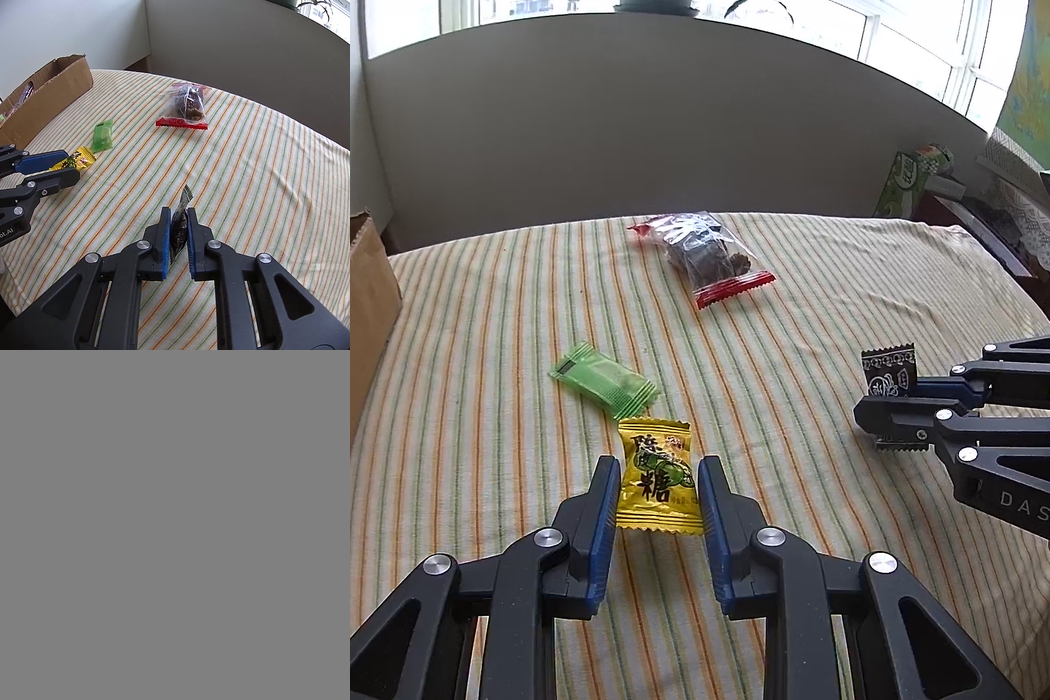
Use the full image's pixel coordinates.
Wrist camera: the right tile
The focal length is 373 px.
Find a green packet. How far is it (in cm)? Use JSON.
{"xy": [604, 380], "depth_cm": 16.2}
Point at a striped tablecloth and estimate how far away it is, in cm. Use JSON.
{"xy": [818, 308], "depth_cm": 21.4}
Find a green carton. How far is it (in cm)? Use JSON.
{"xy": [911, 178], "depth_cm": 64.8}
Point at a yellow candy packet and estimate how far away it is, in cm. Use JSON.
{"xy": [658, 476], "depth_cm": 12.0}
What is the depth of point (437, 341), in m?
0.17
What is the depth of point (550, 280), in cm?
20.9
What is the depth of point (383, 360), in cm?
16.4
